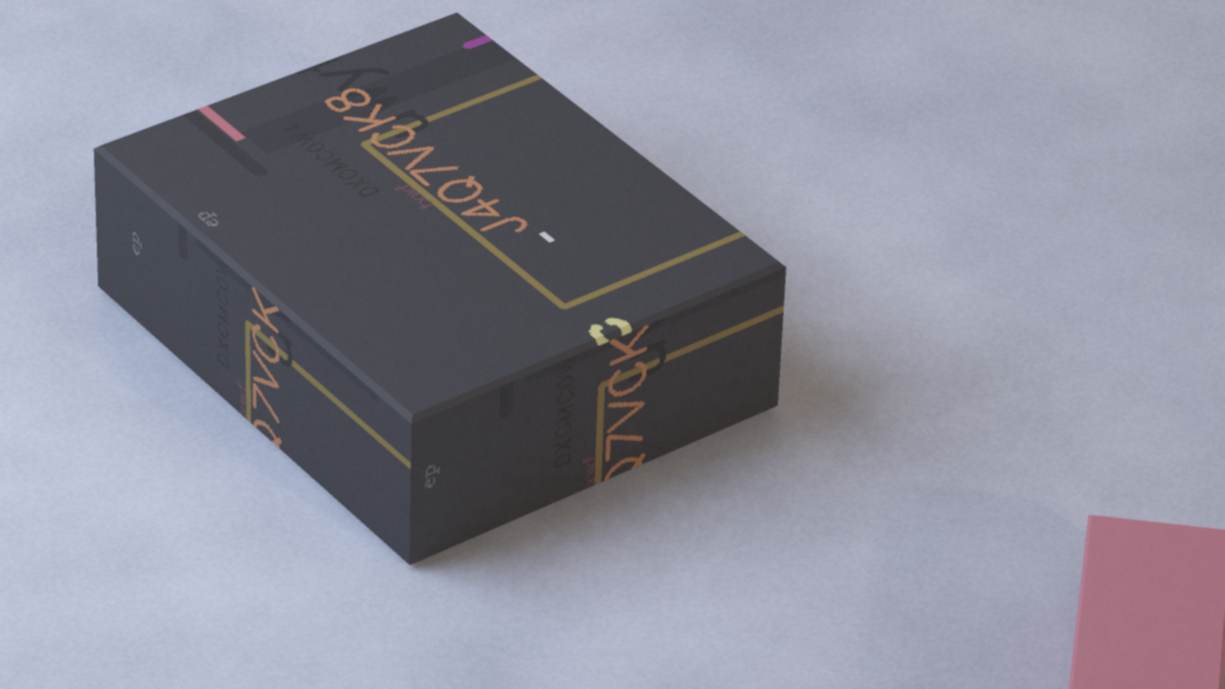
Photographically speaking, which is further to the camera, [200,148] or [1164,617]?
[200,148]

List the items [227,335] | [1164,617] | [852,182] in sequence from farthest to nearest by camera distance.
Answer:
[852,182] → [227,335] → [1164,617]

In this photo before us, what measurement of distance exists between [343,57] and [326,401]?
3.00 inches

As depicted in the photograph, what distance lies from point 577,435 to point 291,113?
7.5cm

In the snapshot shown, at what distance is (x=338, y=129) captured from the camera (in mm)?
816

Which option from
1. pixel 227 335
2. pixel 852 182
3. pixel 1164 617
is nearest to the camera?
pixel 1164 617

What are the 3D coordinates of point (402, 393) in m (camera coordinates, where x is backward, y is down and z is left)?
(-0.763, 0.007, 0.030)

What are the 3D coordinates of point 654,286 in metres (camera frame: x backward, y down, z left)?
(-0.785, -0.008, -0.006)

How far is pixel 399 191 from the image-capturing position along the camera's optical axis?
0.80m

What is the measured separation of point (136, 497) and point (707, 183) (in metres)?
0.12

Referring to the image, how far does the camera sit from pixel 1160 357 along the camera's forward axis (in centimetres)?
82.1

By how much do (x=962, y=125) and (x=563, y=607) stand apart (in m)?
0.14

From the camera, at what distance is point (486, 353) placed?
77.1 cm

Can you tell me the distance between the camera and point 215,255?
2.592 ft

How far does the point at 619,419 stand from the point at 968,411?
57mm

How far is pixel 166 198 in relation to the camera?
80.0 centimetres

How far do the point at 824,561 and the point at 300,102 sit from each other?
11.3 centimetres

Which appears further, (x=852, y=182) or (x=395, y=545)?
(x=852, y=182)

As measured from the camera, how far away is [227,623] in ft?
2.50

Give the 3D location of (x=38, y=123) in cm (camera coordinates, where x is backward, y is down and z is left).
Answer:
(-86.3, -3.5, 9.2)

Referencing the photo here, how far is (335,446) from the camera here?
2.558 feet

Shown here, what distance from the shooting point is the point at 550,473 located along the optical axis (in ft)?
2.57
